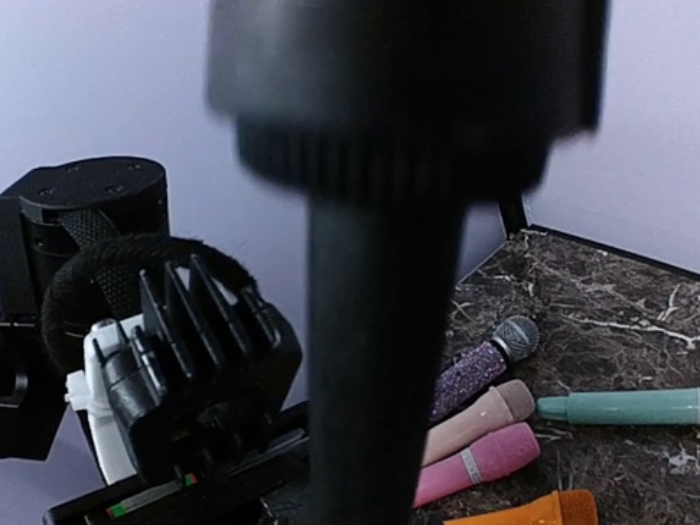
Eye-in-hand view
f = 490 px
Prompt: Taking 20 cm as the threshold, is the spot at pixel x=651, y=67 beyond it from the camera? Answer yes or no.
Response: yes

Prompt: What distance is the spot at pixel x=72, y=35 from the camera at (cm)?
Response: 41.0

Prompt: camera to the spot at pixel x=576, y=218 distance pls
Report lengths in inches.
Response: 27.3

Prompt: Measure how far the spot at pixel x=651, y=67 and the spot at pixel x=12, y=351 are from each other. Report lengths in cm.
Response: 61.4

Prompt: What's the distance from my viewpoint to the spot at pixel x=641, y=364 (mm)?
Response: 465

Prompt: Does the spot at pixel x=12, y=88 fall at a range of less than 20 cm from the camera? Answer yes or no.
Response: no

